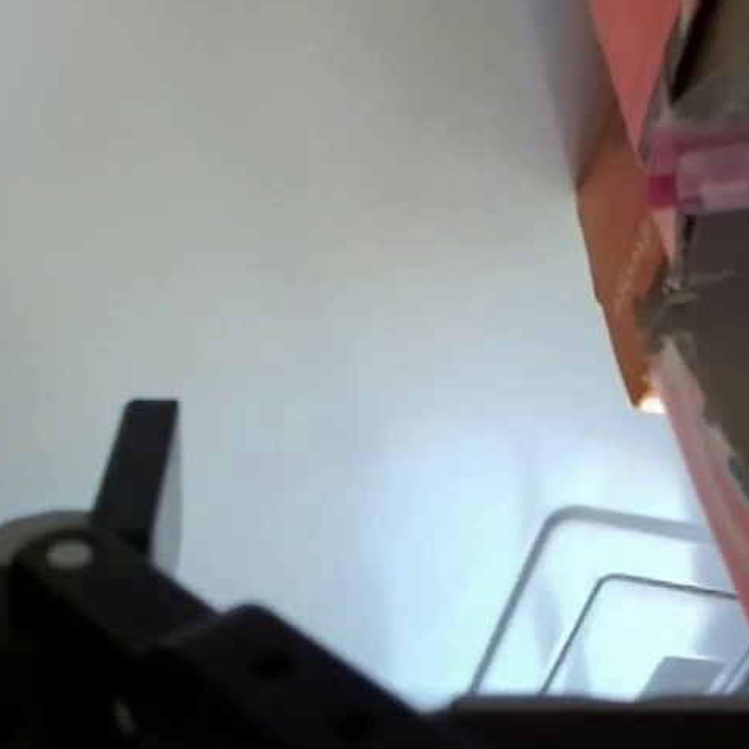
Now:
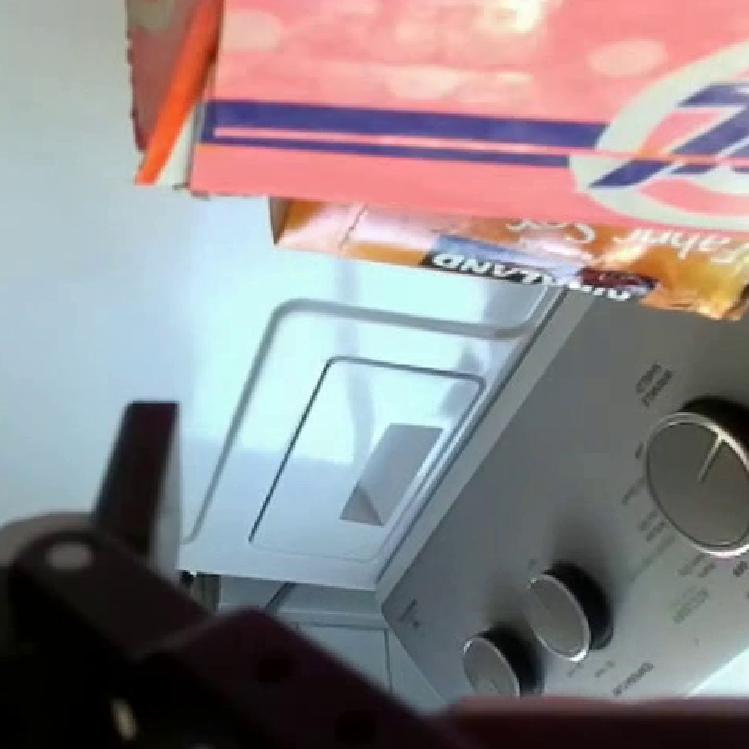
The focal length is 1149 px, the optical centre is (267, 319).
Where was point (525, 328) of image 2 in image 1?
out of view
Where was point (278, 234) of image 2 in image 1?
[622, 399]
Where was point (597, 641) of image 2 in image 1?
out of view
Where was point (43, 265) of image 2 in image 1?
[298, 465]
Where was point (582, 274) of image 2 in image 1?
out of view
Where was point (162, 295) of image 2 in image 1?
[419, 499]
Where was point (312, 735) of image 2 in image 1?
on the gripper
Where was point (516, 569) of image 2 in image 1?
out of view
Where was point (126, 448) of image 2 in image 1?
on the gripper
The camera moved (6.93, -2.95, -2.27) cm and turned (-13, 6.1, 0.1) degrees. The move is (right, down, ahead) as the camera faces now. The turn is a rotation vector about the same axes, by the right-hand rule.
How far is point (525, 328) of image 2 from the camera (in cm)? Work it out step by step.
In image 1: out of view, so can't triangulate
Estimated depth ≈ 62.0 cm
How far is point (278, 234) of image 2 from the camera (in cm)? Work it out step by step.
In image 1: (622, 399)
Lens distortion: small
With the camera's turn undone = (622, 399) rotated by (13, -6.1, -0.1) degrees = (494, 137)
Parallax in x = 494 - 278 = 216 px
Pixels from centre = 494 - 267 = 227 px
Depth = (focal length * move right - pixels from centre * move ahead) / parallax = (1149 * 6.93 - 227 * (-2.27)) / 216 = (7962.57 - (-515.29)) / 216 = 8477.86 / 216 = 39.2 cm
